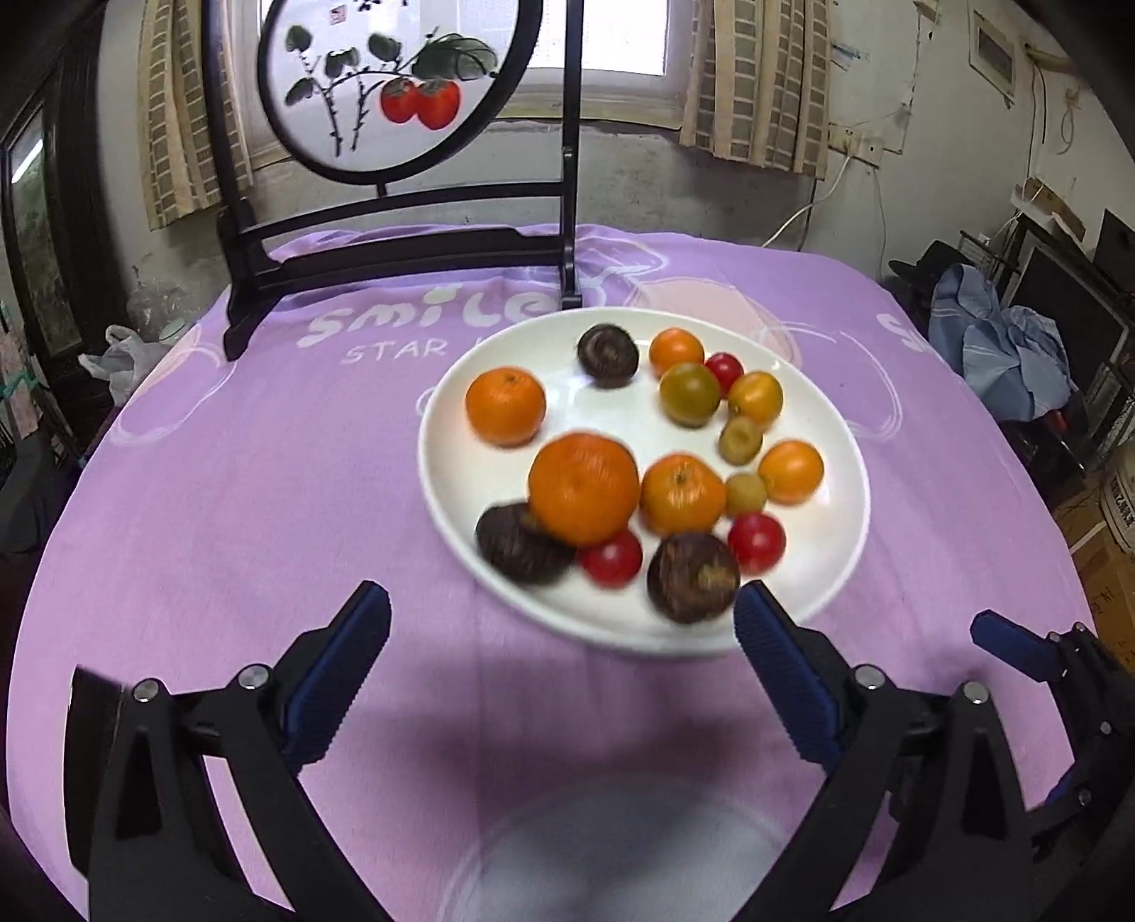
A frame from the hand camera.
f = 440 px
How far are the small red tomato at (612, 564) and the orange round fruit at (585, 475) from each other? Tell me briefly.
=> Approximately 4.4 cm.
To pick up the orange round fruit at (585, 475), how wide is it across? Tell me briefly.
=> 4.3 cm, roughly.
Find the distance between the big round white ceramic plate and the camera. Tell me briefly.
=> 22.5 cm or so.
